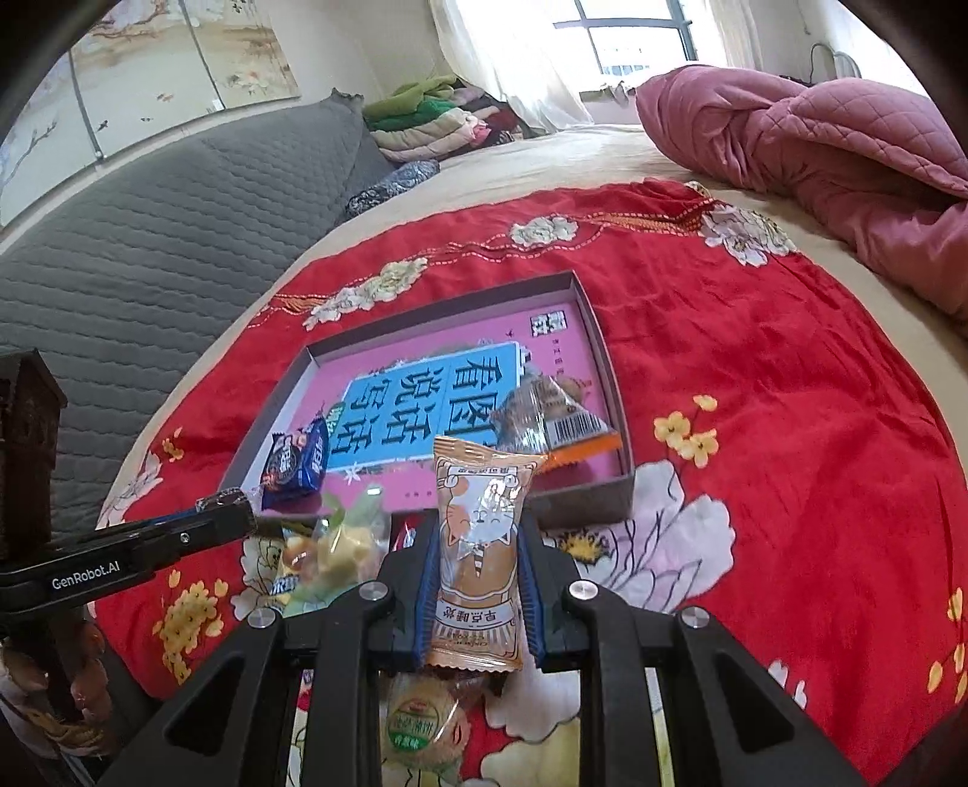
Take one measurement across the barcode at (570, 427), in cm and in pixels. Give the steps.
Actual size ≈ 2.6 cm
Edges: (548, 435), (598, 419)
Size in the image = √((598 − 548)² + (435 − 419)²) = 52 px
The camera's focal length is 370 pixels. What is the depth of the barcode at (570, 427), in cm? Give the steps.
Distance = focal length × actual size / size in the image = 370 × 2.6 / 52 = 18.5 cm
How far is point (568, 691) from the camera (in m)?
0.123
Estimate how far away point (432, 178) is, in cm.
116.9
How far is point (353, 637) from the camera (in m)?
0.061
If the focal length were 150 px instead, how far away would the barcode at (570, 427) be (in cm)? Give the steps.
Distance = focal length × actual size / size in the image = 150 × 2.6 / 52 = 7.5 cm
